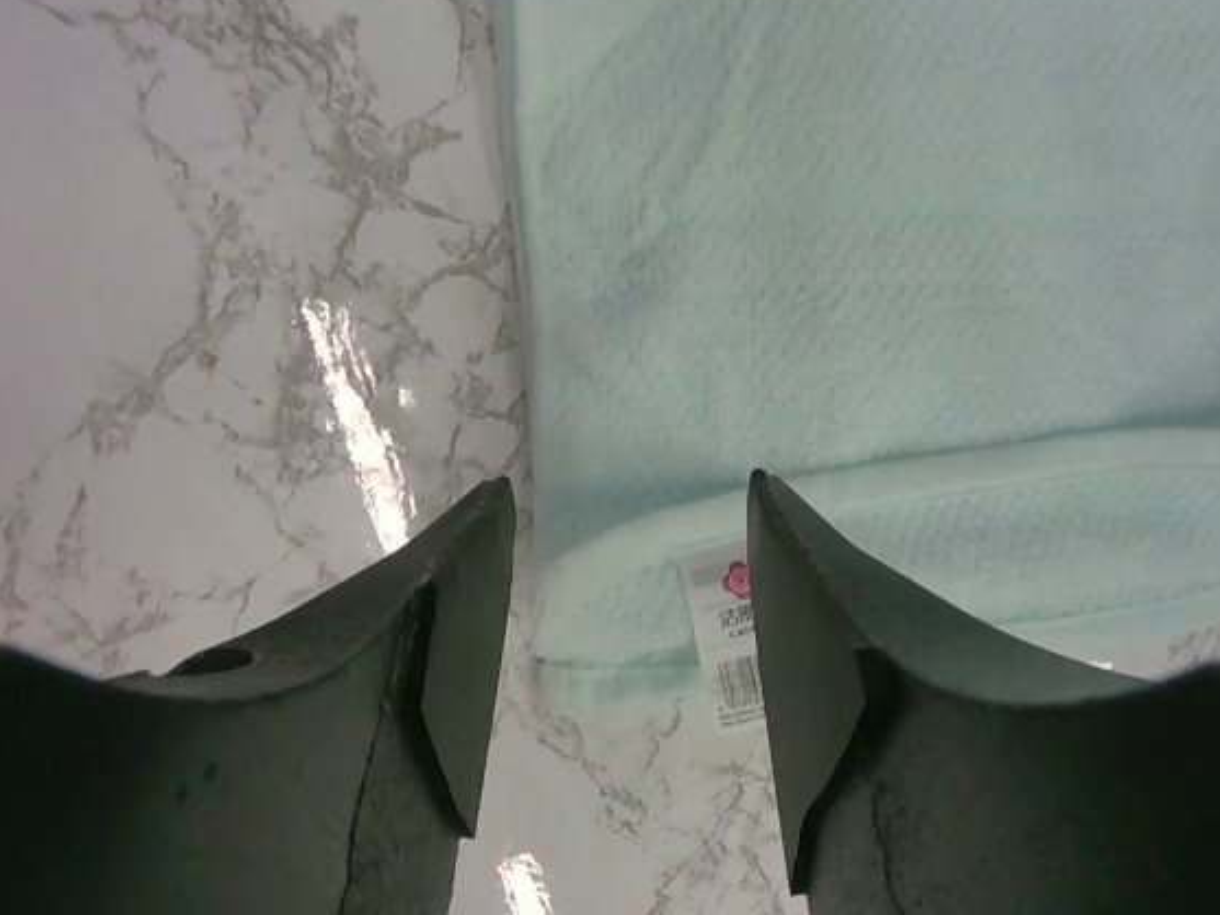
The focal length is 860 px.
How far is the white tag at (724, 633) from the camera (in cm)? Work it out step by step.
Real span ≈ 4.9 cm
Edge pixels: (710, 551), (742, 728)
Apparent span = √((742 − 710)² + (728 − 551)²) = 180 px
Distance from the camera = focal length × real span / apparent span = 860 × 4.9 / 180 = 23.4 cm
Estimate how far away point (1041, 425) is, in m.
0.25
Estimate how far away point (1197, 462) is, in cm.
26.0
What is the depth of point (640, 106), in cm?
21.5
